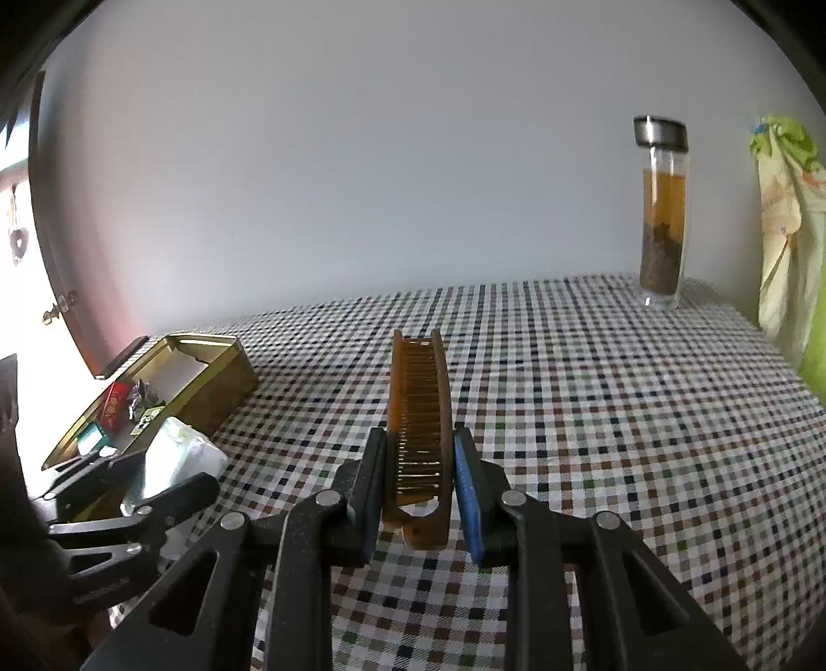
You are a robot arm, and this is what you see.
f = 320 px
Toward which side of the image, left or right, must the gold tin tray near [227, 378] move to be horizontally centred? Answer: Right
Where the brown comb is the reference, is the gold tin tray near [227, 378] right or left of it in the photo? Answer: Left
If the brown comb were pushed to the gold tin tray near [227, 378], would it move closer to the viewer or farther from the viewer? Answer: Farther
At a 0.5 in opening, is the brown comb narrow enough for the gripper fingers? (Y/N) Answer: N
